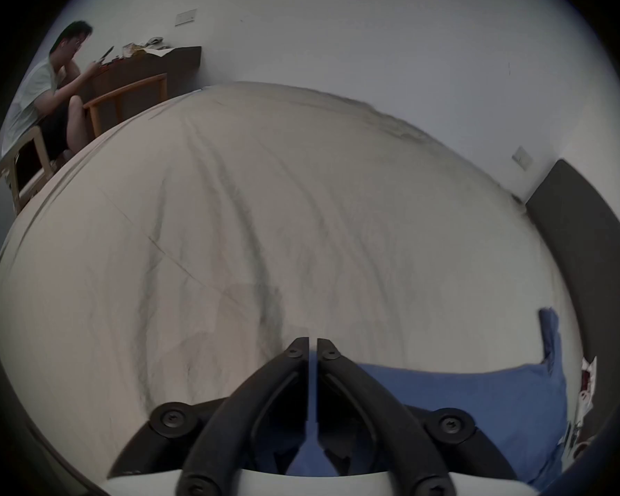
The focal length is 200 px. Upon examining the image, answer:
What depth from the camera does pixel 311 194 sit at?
0.225 m

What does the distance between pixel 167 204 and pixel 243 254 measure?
11.2 cm

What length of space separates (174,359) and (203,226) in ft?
0.383

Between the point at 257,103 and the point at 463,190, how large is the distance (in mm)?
605

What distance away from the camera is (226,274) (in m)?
0.144

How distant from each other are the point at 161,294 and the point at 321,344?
12.4 centimetres

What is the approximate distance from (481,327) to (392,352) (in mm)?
132

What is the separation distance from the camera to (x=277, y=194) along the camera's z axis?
0.213 m

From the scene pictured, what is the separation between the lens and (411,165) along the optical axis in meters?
0.368

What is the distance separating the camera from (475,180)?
1.604ft

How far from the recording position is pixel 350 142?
1.190 feet

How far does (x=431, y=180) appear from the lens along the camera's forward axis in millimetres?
349

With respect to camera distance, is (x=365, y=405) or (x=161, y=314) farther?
(x=161, y=314)

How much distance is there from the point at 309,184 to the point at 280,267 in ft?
0.415

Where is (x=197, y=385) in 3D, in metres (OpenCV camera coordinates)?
(-0.071, 0.085, 0.091)

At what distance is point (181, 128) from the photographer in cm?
30.0

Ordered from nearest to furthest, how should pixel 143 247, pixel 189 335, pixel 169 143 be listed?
1. pixel 189 335
2. pixel 143 247
3. pixel 169 143

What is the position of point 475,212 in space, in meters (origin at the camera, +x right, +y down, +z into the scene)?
(0.354, -0.079, 0.323)

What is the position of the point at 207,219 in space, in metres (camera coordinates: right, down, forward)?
(-0.099, -0.028, 0.173)

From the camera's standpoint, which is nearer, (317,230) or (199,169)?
(317,230)

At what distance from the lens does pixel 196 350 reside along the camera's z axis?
4.11 inches

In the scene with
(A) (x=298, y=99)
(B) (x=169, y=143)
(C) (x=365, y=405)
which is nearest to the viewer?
(C) (x=365, y=405)
